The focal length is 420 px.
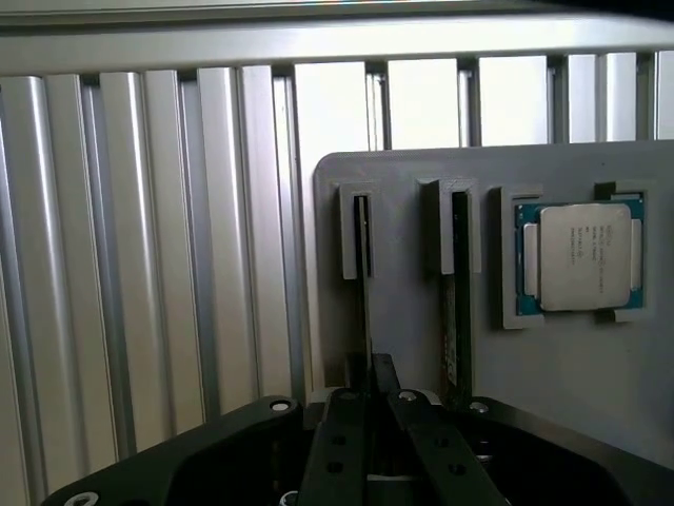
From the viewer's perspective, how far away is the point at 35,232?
0.174 meters

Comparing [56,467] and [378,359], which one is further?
[56,467]

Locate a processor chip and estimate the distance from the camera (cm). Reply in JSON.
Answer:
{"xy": [576, 255], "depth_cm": 16.3}

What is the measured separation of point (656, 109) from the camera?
183 mm

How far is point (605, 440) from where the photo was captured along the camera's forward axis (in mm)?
184

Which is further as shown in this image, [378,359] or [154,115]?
[154,115]

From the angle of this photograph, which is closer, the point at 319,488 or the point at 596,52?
the point at 319,488

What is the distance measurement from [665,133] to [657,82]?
2.3 cm

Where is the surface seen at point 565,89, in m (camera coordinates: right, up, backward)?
(0.101, 0.075, -0.182)

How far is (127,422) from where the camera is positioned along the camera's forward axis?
7.19 inches

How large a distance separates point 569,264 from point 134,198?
181mm

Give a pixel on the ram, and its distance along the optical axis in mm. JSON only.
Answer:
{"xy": [361, 275], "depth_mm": 154}

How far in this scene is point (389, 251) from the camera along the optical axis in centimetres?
17.4

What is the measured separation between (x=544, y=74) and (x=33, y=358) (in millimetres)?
256

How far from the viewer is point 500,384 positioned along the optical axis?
18.0 cm

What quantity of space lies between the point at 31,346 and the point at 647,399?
0.274 m

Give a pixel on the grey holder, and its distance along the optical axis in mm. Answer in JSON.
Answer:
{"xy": [400, 315], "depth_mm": 176}

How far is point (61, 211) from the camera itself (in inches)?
6.89

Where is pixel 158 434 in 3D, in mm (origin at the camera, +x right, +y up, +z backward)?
(-78, -78, -181)

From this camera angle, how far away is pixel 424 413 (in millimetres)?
101
